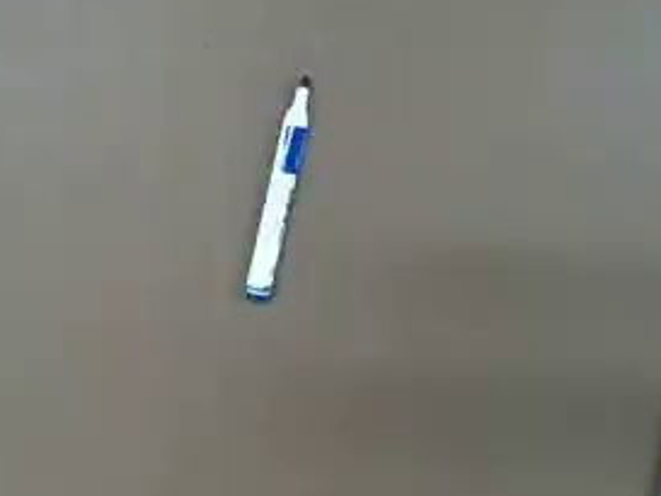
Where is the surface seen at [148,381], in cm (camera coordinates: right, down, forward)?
(-11.2, 8.2, 57.0)

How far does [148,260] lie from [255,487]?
0.515 feet

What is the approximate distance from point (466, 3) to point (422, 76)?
5.0cm

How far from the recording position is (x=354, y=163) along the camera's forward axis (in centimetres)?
56.9

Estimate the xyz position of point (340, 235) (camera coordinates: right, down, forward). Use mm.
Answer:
(5, -7, 573)

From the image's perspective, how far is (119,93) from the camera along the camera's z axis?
55.1 cm

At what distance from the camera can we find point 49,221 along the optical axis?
1.820ft

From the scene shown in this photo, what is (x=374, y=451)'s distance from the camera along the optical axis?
0.589 m

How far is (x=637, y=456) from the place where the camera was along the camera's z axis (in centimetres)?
60.5

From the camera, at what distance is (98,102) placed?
0.551 m

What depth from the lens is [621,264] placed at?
1.940 feet

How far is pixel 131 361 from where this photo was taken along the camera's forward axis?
0.568 m

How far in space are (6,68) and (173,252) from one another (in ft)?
0.482

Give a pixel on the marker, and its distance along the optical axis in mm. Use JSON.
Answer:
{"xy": [279, 194], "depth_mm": 556}

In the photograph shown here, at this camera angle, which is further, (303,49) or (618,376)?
(618,376)

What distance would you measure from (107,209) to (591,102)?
29.8cm

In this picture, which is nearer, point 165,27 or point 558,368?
point 165,27
